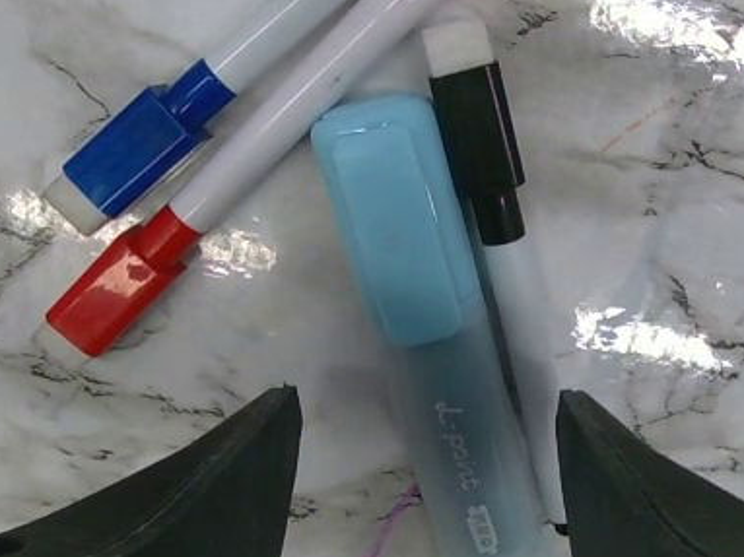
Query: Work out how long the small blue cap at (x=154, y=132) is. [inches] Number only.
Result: 1.3
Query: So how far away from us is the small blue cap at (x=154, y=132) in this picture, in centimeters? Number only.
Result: 13.6
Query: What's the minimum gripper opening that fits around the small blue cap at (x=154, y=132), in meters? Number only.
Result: 0.013
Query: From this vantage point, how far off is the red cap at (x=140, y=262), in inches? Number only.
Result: 5.7
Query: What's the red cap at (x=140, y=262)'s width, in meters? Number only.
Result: 0.013
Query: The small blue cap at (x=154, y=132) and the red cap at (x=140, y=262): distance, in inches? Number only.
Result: 1.0
